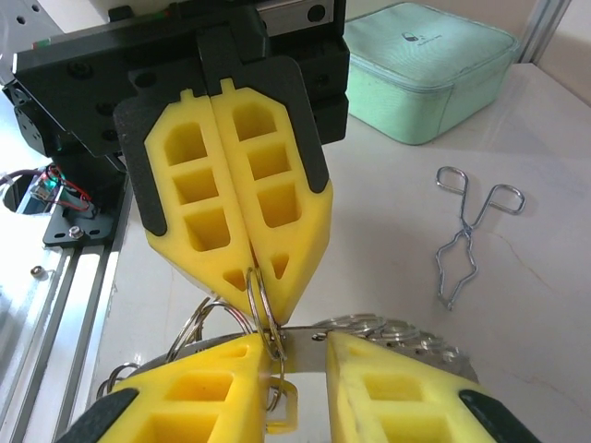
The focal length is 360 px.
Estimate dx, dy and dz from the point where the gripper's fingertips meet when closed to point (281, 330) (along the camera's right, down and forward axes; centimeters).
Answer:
(-0.5, -0.5, 0.1)

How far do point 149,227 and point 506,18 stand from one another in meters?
0.830

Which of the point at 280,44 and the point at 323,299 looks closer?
the point at 280,44

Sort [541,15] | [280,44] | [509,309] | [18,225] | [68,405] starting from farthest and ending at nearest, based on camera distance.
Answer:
[541,15] → [18,225] → [509,309] → [68,405] → [280,44]

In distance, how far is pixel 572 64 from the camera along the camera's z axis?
0.655m

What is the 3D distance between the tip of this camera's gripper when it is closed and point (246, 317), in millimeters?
17

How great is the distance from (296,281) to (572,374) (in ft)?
1.065

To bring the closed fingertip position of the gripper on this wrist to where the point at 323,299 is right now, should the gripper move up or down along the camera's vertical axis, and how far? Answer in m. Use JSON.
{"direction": "down", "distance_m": 0.039}

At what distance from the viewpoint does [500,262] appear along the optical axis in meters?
0.372

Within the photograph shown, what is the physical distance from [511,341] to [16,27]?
0.501 metres

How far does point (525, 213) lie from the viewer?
16.55 inches

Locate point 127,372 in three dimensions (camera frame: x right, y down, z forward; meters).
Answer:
(-0.135, 0.123, 0.293)

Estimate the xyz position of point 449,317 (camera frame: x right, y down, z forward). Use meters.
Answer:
(0.142, 0.087, 0.330)

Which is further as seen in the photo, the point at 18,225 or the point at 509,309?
the point at 18,225

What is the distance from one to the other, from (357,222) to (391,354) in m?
0.334

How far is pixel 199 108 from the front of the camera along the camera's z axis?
0.330ft

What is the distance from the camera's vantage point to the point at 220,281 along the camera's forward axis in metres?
0.093

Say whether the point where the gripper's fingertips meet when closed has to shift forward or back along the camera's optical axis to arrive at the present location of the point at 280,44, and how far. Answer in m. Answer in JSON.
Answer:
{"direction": "forward", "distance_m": 0.037}

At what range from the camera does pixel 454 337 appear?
1.041 ft

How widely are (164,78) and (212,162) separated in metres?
0.035

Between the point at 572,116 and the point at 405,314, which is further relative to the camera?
the point at 572,116

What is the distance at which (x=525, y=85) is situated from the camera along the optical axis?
0.633 metres

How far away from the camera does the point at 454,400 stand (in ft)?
0.199

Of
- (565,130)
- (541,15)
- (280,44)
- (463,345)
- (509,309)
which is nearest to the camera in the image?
(280,44)

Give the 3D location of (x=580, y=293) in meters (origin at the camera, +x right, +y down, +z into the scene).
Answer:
(0.278, 0.070, 0.348)

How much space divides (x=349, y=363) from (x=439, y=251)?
0.334 m

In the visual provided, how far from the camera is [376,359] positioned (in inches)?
2.96
